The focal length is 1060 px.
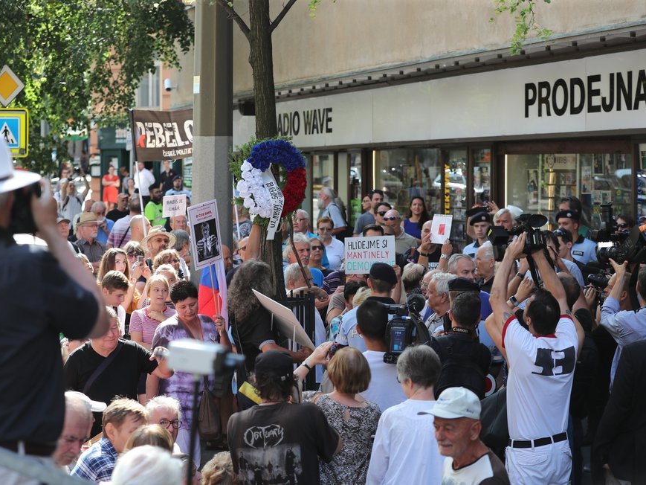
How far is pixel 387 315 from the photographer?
6778 mm

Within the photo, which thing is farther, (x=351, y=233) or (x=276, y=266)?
(x=351, y=233)

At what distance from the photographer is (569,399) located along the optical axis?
22.6 ft

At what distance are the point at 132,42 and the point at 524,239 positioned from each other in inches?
588

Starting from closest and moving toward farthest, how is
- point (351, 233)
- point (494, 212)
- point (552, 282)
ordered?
point (552, 282) < point (494, 212) < point (351, 233)

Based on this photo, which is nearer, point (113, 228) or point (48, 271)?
point (48, 271)

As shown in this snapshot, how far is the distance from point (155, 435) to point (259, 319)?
8.91 feet

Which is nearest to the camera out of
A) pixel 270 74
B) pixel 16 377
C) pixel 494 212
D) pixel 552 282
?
pixel 16 377

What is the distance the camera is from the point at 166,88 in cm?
3045

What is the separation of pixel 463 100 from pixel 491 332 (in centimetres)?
995

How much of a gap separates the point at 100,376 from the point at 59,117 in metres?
14.6

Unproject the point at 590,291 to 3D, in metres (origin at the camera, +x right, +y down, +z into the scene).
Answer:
(2.16, 0.39, 8.61)

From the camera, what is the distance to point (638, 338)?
7.33 m

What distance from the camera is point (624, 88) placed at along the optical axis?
1294cm

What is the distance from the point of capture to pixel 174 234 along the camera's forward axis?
41.1ft

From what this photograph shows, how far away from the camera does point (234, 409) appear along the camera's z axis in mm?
8493

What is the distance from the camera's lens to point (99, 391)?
7.04 m

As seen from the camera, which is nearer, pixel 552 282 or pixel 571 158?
pixel 552 282

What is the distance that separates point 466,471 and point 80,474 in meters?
1.95

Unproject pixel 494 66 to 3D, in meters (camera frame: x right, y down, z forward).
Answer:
(2.47, -2.53, 15.35)

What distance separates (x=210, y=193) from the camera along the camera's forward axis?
1245 cm

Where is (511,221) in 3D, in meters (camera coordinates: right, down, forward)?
(2.12, -0.24, 11.97)

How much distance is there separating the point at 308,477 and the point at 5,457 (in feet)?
9.81
